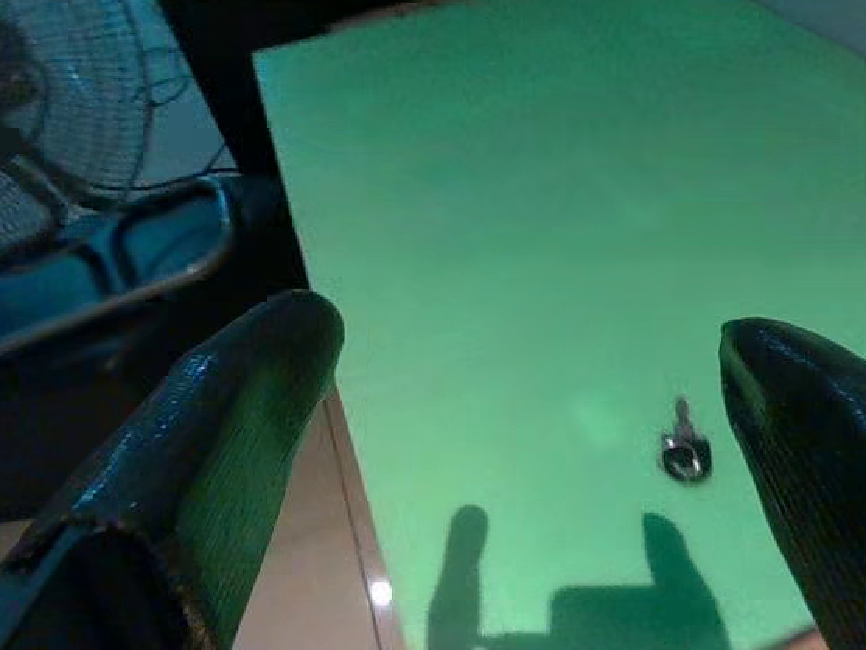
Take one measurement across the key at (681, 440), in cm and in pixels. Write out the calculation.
True size ~ 1.9 cm
Edge pixels: (661, 440), (706, 440)
Size in pixels = 706 - 661 = 45 px
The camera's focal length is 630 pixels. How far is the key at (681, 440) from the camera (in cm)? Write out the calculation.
Depth = focal length * true size / size in pixels = 630 * 1.9 / 45 = 26.6 cm
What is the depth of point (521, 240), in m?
0.382
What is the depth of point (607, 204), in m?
0.395
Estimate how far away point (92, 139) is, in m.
0.710
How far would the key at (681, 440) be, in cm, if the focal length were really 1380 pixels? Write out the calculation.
Depth = focal length * true size / size in pixels = 1380 * 1.9 / 45 = 58.3 cm
